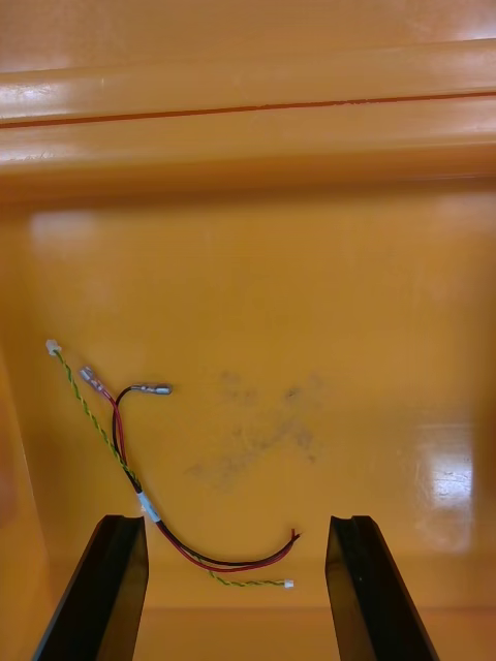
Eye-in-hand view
Which one is deeper in the image, the point at (x=422, y=609) or the point at (x=328, y=257)? Answer in JSON.

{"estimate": "point at (x=422, y=609)"}

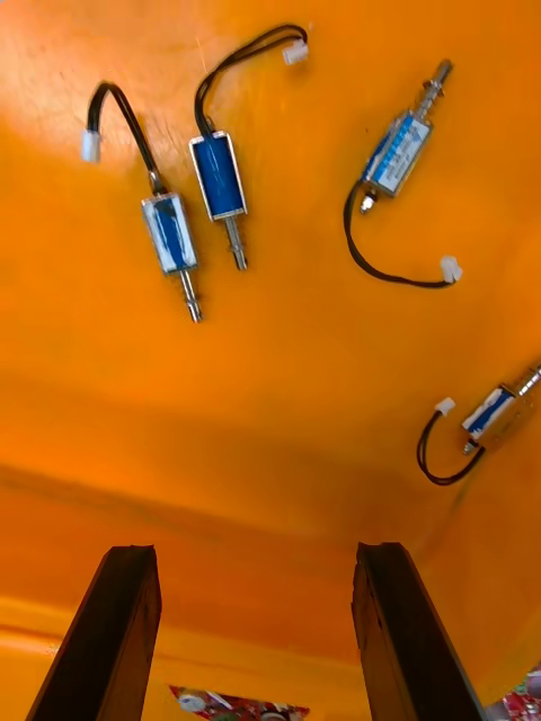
Which one is deeper in the image, the point at (x=459, y=513) or the point at (x=355, y=334)? Answer in JSON.

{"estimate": "point at (x=459, y=513)"}

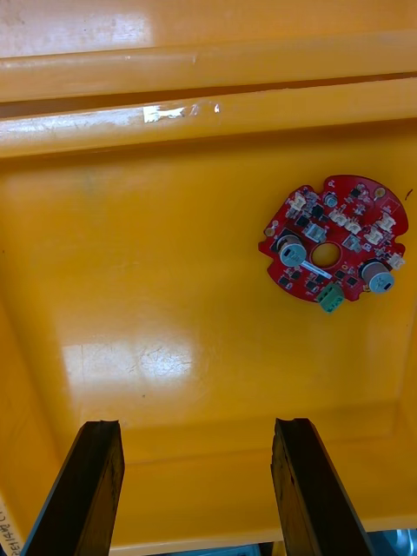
Which one is deeper in the image, the point at (x=268, y=192) or the point at (x=164, y=526)? Answer in JSON.

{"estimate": "point at (x=164, y=526)"}

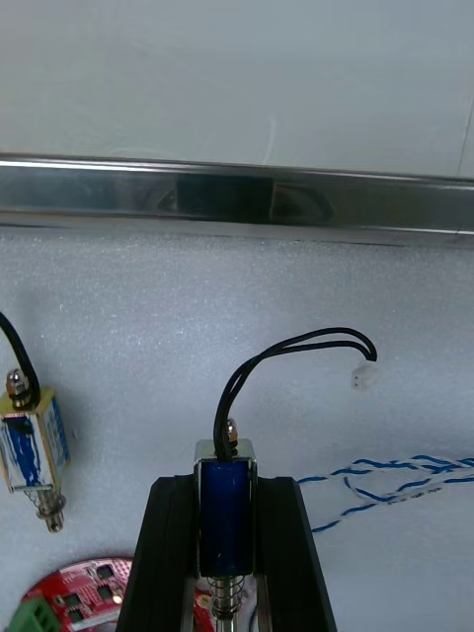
Which one is deeper in the image, the point at (x=20, y=283) or the point at (x=311, y=231)? Answer in JSON.

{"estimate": "point at (x=20, y=283)"}

